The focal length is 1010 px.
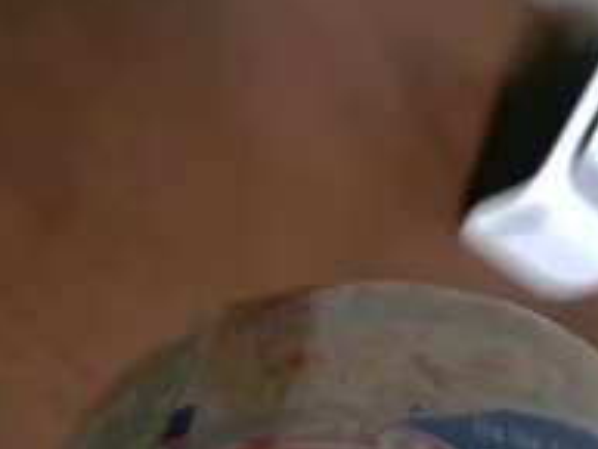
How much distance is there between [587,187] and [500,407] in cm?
42.2

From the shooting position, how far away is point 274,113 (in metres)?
0.459

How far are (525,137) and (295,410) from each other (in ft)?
1.475

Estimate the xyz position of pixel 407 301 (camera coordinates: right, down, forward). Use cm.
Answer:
(1.0, 0.7, 9.4)

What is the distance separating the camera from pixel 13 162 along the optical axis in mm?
386

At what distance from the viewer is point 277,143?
0.458m

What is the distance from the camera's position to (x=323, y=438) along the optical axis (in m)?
0.073

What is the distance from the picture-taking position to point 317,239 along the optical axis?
0.464 metres

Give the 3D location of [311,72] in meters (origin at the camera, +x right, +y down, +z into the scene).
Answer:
(0.006, -0.069, 0.473)

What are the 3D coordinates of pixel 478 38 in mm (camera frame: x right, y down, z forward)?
(96, -98, 541)

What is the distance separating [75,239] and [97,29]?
0.086 m

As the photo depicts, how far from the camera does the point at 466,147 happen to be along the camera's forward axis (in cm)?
52.7

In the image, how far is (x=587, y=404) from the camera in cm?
8.3

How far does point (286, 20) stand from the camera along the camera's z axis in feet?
1.538

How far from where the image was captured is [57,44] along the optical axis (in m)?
0.403
